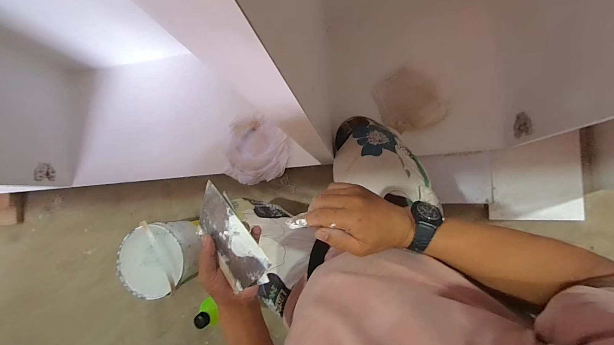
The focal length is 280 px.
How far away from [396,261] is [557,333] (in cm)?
16.7

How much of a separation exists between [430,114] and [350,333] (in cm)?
53.7

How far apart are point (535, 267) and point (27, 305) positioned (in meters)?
1.407

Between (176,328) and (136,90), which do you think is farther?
(136,90)

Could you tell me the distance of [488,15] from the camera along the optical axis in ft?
1.927

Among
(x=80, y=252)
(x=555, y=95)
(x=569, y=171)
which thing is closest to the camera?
(x=555, y=95)

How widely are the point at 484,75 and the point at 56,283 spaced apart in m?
1.406

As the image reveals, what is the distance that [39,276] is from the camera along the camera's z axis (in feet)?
3.120

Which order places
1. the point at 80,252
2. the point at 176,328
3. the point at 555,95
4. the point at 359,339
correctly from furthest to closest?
the point at 80,252 → the point at 176,328 → the point at 555,95 → the point at 359,339

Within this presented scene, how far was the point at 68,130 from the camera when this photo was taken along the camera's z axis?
3.145 ft

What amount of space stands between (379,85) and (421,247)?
0.483 m

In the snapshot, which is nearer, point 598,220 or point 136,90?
point 598,220

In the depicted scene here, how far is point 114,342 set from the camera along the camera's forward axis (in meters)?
0.836

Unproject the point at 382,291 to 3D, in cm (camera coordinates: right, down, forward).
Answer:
(8.0, 12.6, 29.8)

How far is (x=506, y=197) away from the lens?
2.237 ft

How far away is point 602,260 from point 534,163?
47.6 cm

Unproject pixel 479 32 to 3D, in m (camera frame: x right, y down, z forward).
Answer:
(0.377, -0.306, 0.613)

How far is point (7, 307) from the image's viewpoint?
954 mm

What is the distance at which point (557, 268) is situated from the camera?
0.924ft

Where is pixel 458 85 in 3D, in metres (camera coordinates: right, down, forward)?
(0.370, -0.211, 0.685)

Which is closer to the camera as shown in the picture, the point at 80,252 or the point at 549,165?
the point at 549,165

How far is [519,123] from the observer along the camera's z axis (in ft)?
1.945

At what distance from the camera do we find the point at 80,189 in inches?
34.90
